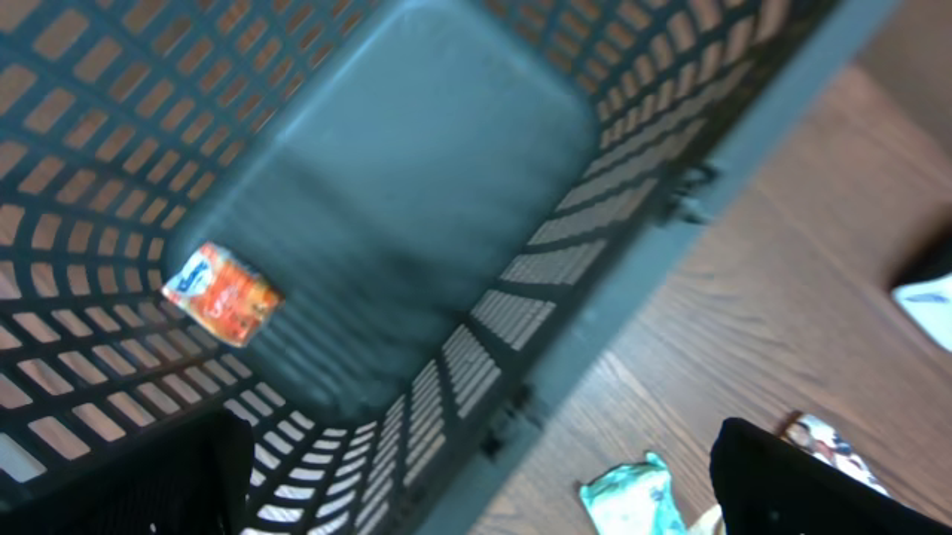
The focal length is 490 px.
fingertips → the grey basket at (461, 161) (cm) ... 34.3
